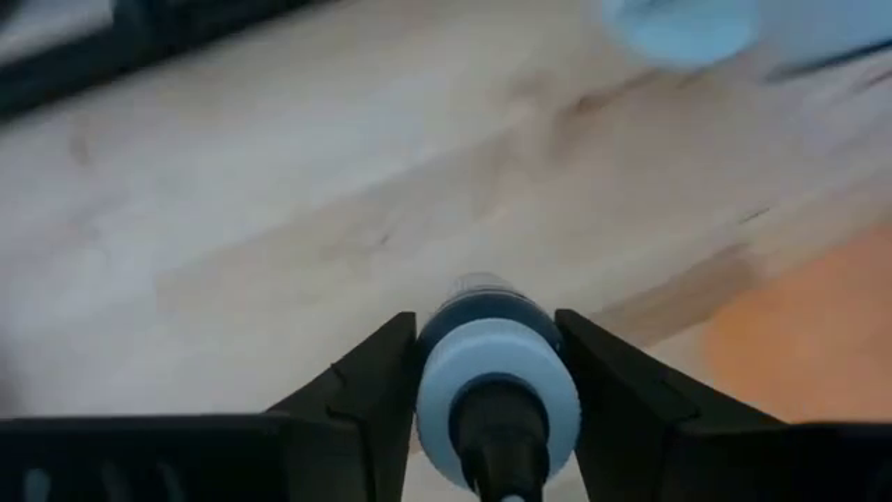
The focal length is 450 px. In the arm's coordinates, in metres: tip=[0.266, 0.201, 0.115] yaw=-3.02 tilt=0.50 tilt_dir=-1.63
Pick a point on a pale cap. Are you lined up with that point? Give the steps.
Pale cap: pixel (498, 352)
Spot straight below the gripper: (490, 334)
Error right in the picture ~ -0.004 m
Error up in the picture ~ -0.002 m
Picture right, in the arm's axes = (cos(yaw), sin(yaw)) = (cos(-3.02), sin(-3.02)) = (-0.993, -0.121)
Picture up, in the arm's axes = (-sin(yaw), cos(yaw)) = (0.121, -0.993)
Move = error right * picture right + error up * picture up = -0.004 * (-0.993, -0.121) + (-0.002) * (0.121, -0.993) = (0.004, 0.002) m
Goal = tip + move = (0.266, 0.201) + (0.004, 0.002) = (0.270, 0.203) m
Length of the move = sqrt(0.004**2 + 0.002**2) = 0.004 m
Lined up (within 0.02 m)? 0.004 < 0.02, so yes
